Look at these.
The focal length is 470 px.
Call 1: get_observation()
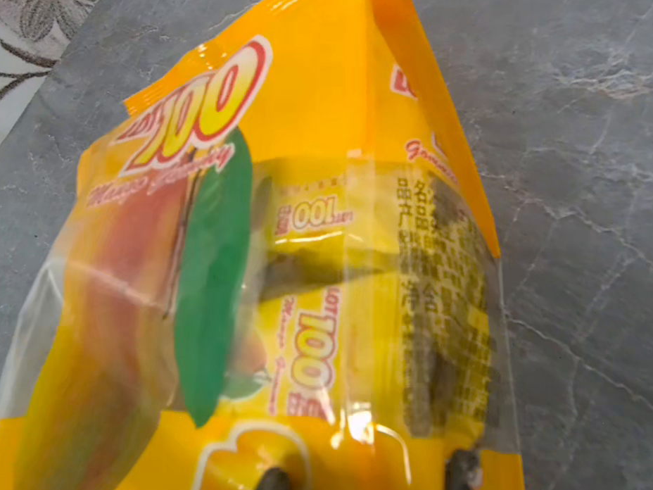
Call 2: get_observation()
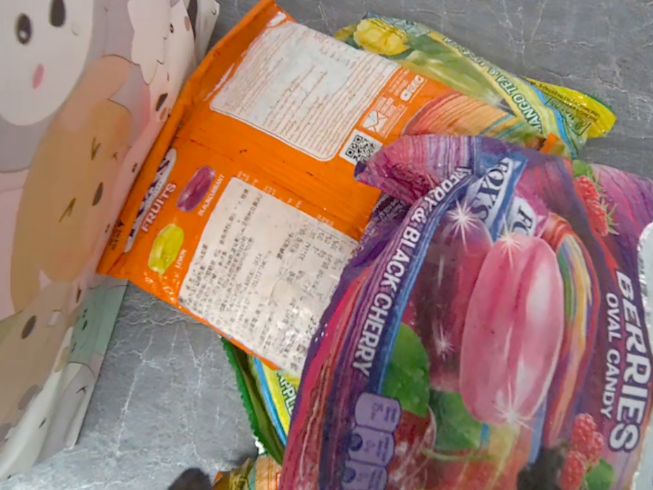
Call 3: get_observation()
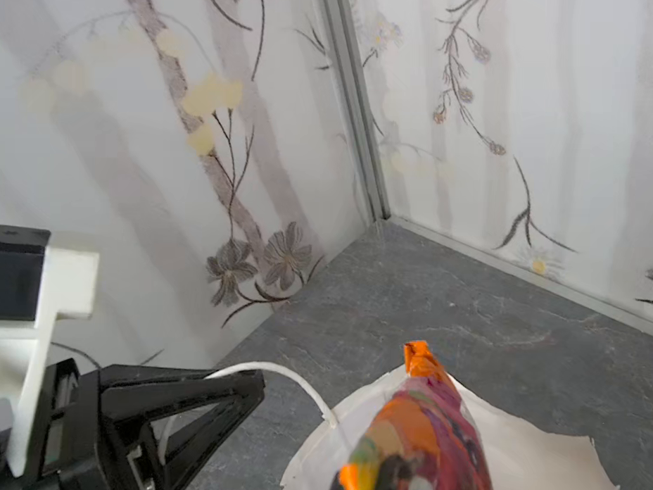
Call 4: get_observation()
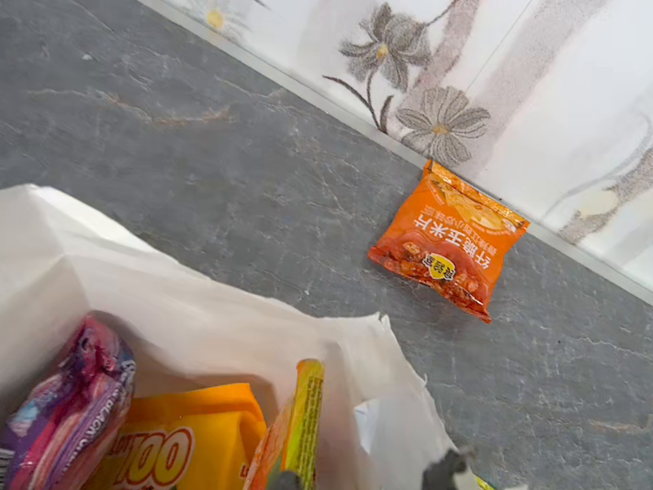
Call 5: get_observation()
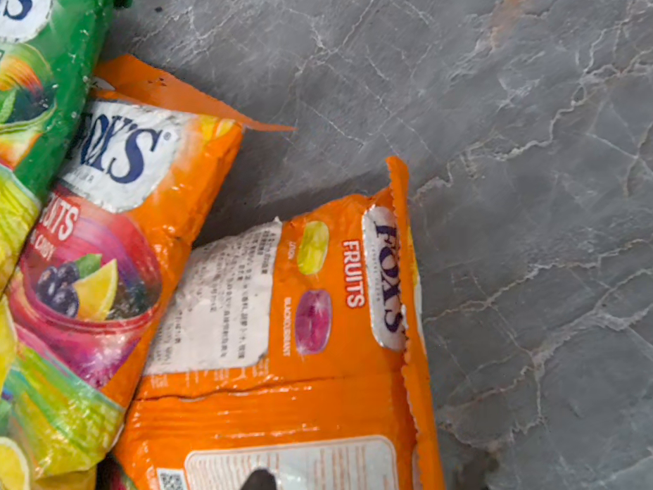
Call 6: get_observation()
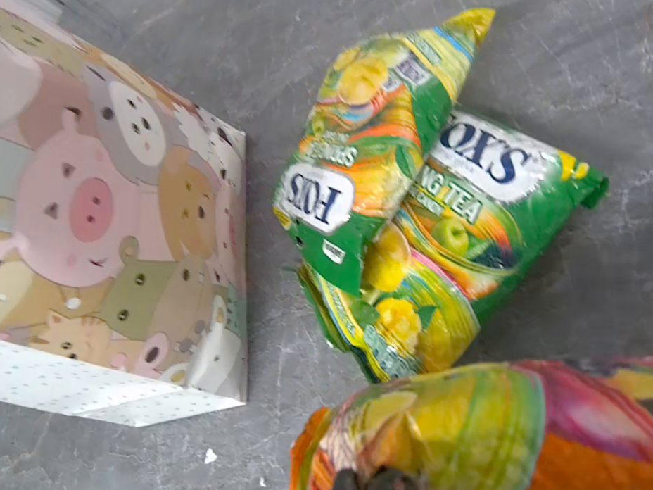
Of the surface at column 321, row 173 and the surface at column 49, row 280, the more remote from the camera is the surface at column 321, row 173.
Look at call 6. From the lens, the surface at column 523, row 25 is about 28 centimetres away.
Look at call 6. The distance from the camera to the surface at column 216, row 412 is 34 centimetres.
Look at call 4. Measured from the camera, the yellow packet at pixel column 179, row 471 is 28 centimetres away.
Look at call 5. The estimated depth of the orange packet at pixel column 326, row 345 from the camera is 14 centimetres.
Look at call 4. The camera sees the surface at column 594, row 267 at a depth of 58 centimetres.
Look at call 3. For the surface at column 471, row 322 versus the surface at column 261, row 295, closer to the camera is the surface at column 471, row 322.
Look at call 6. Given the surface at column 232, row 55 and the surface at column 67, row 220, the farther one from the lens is the surface at column 232, row 55.
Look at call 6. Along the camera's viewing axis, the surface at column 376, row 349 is 23 centimetres out.
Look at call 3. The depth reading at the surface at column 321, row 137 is 78 centimetres.
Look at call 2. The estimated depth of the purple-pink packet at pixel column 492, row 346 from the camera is 13 centimetres.
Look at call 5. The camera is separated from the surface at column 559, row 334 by 15 centimetres.
